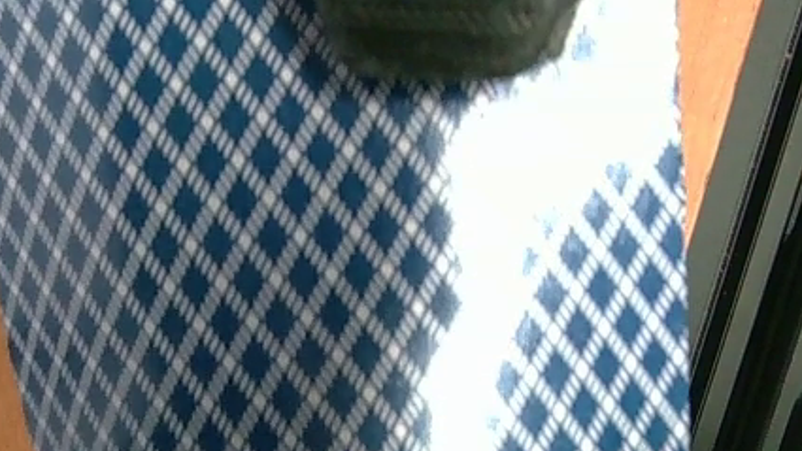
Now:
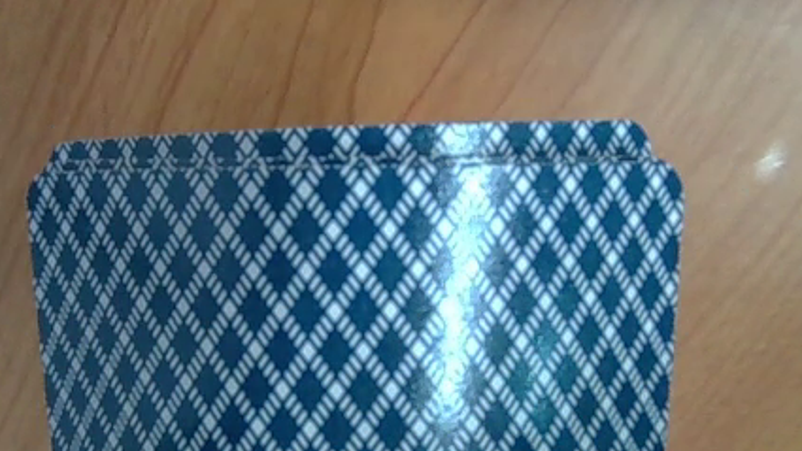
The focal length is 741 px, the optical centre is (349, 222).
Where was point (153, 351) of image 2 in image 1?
moved
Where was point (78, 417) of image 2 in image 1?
on the gripper
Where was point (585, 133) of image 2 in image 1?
moved
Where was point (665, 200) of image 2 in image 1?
moved
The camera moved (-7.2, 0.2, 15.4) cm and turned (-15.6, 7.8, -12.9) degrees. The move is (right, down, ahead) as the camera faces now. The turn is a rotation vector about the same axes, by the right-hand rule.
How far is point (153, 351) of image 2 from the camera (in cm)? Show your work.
Match in image 1: it moved, so can't triangulate
Depth ≈ 6.2 cm
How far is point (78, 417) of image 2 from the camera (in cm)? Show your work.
Match in image 1: it moves with the camera, so can't triangulate
Depth ≈ 6.8 cm
